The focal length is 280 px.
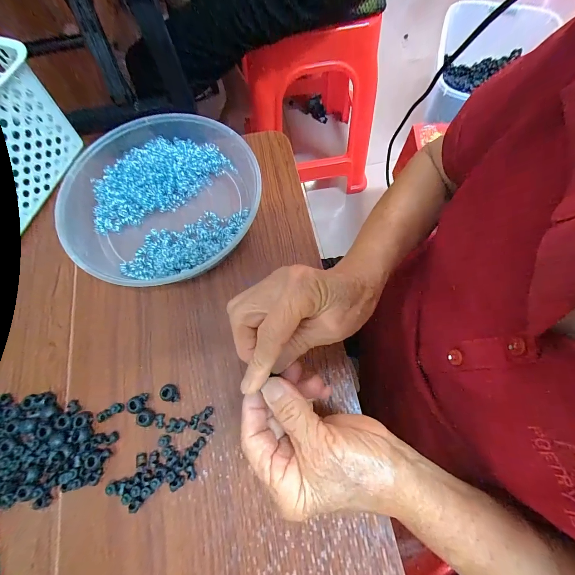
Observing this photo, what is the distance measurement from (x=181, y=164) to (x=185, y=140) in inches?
1.57

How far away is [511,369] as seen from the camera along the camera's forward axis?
18.9 cm

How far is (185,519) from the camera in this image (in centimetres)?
25.3

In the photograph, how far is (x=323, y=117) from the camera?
115.0 centimetres

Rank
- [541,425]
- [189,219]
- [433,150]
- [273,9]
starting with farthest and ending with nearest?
[273,9] > [189,219] > [433,150] > [541,425]

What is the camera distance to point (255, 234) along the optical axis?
34.5cm

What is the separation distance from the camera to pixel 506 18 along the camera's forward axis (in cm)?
117.2

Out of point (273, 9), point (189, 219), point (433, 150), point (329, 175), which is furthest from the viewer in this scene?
point (329, 175)

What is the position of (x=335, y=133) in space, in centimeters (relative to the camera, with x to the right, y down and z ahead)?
(20.8, -66.3, 120.2)

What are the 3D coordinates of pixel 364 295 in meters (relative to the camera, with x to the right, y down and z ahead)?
(0.056, 0.006, 0.204)

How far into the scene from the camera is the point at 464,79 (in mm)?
1195

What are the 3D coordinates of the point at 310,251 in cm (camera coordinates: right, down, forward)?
(2.8, -4.2, 33.1)

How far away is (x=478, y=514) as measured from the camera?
186 mm

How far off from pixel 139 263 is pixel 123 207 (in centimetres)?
8.0

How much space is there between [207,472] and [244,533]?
0.058 metres

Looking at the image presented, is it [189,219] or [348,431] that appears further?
[189,219]

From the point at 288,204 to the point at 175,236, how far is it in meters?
0.145

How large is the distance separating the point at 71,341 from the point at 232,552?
26.5 cm

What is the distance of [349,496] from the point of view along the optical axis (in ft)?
0.534

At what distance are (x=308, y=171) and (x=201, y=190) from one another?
60.9cm

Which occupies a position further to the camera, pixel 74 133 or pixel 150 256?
pixel 74 133

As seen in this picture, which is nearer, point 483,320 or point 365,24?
point 483,320

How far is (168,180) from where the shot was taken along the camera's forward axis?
34.6cm
